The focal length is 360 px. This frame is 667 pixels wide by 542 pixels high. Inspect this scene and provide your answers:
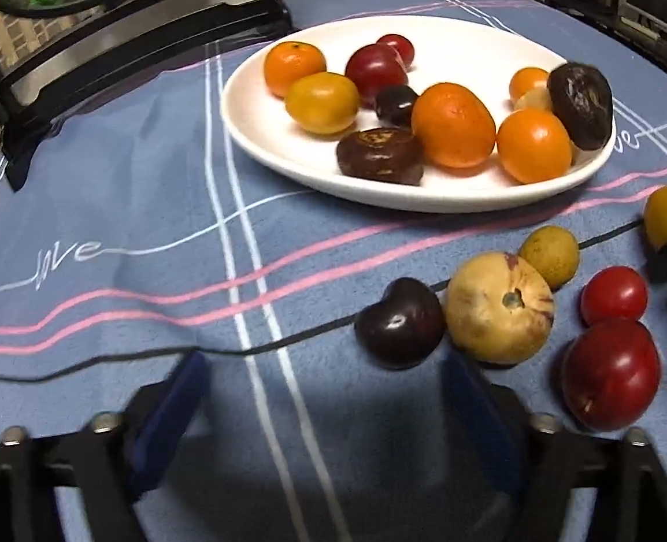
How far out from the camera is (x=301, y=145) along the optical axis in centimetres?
19.5

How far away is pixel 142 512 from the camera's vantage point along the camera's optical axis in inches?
3.80

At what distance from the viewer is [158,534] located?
9.2 centimetres

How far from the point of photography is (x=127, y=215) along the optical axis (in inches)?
7.51

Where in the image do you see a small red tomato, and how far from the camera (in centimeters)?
[614,293], 10.4 centimeters

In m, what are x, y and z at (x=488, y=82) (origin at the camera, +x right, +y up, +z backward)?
(0.119, 0.141, -0.225)

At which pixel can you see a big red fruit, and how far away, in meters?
(611,374), 0.081 meters

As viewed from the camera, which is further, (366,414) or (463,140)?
(463,140)

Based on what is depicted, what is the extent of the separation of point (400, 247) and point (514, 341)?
0.06 m

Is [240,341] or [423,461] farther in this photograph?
[240,341]

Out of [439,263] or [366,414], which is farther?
[439,263]

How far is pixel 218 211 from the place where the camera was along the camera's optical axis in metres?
0.18

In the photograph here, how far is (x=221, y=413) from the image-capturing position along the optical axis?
0.391ft

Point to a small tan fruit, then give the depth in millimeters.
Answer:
(549, 255), 120 millimeters

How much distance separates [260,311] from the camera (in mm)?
143

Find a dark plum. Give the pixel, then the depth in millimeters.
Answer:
[399, 322], 115 millimeters

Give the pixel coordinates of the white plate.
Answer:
(266,143)

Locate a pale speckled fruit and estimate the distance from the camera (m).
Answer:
(498,313), 0.105 m

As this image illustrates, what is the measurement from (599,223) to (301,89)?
17.4 centimetres

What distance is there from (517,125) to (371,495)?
16.1cm

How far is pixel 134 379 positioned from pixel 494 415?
0.421 ft

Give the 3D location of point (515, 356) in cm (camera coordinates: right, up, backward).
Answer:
(6.2, -2.9, -10.7)

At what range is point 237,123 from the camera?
17.7 cm
